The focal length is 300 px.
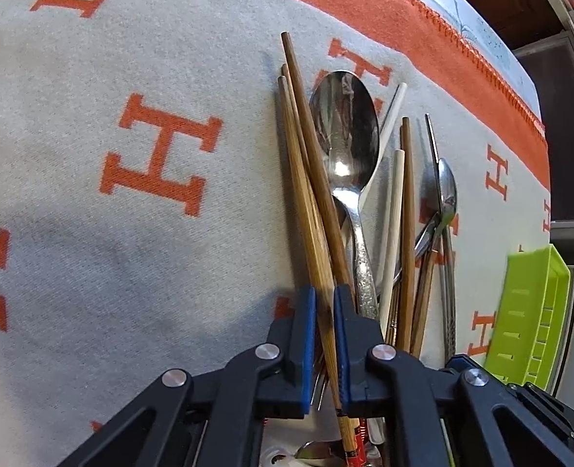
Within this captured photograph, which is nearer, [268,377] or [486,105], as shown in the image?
[268,377]

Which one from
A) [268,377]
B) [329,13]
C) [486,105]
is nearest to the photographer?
[268,377]

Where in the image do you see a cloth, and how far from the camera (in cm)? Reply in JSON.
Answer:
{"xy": [475, 270], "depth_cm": 20.0}

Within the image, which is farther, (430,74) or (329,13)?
(430,74)

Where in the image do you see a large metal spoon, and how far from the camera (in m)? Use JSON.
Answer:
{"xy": [344, 132], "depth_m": 0.131}

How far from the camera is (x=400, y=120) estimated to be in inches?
6.60

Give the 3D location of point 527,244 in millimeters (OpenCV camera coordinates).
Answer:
(262, 16, 251)

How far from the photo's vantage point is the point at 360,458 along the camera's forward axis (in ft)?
0.415

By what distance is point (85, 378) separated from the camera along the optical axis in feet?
0.319

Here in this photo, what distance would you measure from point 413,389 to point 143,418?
0.067 m

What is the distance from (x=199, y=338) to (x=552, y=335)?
1.180 feet

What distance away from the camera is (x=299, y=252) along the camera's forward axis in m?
0.139

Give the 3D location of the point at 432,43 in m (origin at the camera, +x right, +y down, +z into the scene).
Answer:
(0.117, -0.157, 0.188)

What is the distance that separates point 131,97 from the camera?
0.352 feet

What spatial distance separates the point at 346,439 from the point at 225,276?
0.340 feet

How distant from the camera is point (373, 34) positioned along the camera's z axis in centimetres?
16.1

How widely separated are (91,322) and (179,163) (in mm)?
76

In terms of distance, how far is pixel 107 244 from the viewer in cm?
10.5

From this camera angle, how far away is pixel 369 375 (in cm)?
7.4
